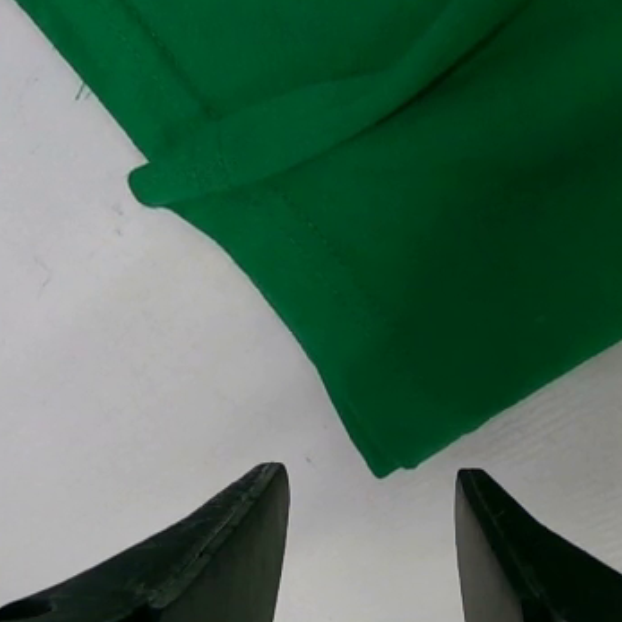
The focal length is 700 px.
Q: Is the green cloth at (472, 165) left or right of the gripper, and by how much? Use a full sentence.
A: To be in line with the green cloth, the fingertips should slide 0.022 m to the right.
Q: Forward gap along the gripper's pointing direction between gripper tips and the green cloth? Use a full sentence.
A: Depth-wise, along the approach, the green cloth lies in front of the fingers by 0.053 m.
